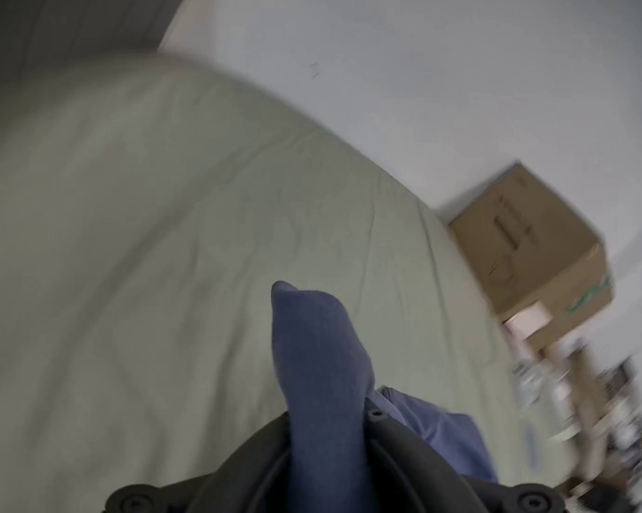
**Question:** Give me the range from the camera to the surface at (476, 424). I need it in mm.
**Answer:** approximately 311 mm

**Question:** Give me the range from the camera to the surface at (188, 456). I need it in mm.
**Answer:** approximately 147 mm

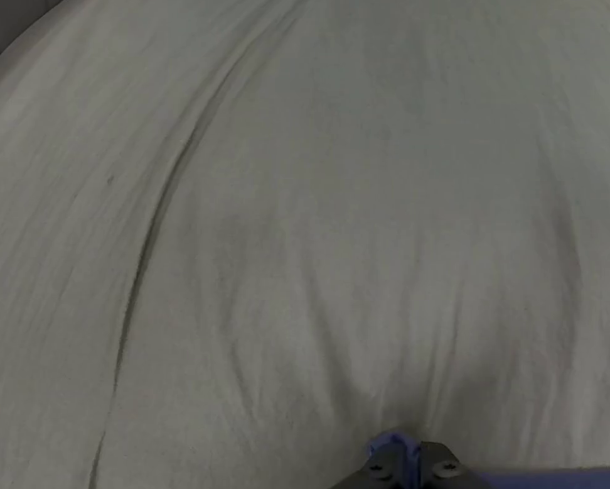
**Question:** Give me the range from the camera to the surface at (461, 45). I need it in mm.
**Answer:** approximately 179 mm

**Question:** Give me the range from the camera to the surface at (563, 128). I need it in mm.
**Answer:** approximately 136 mm

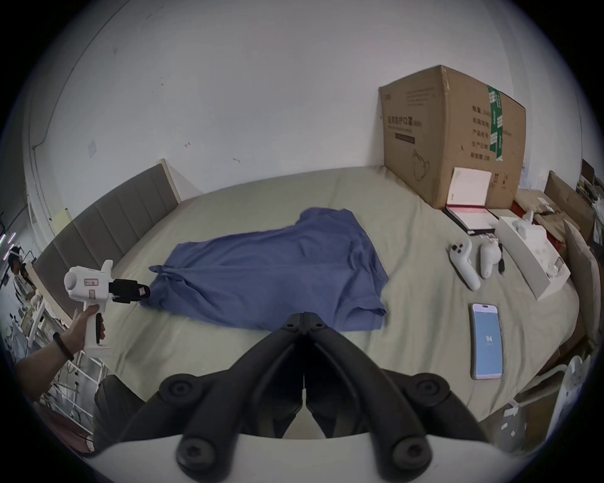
**Question:** Give me the range from the camera to the surface at (310, 152). I need it in mm.
**Answer:** approximately 998 mm

**Question:** Give me the range from the camera to the surface at (281, 159). I need it in mm.
**Answer:** approximately 1031 mm

